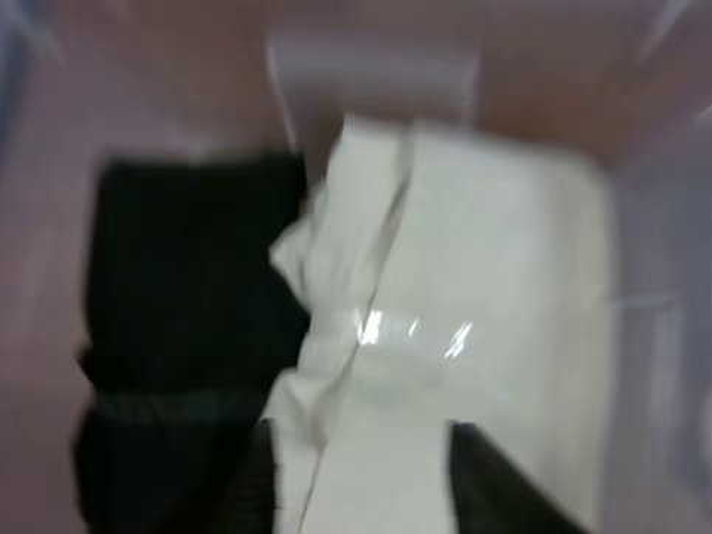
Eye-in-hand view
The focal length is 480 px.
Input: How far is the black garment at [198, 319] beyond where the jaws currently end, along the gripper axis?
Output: about 11 cm
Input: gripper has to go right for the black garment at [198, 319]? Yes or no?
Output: no
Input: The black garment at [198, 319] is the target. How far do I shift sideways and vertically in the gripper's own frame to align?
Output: left 8 cm; down 4 cm
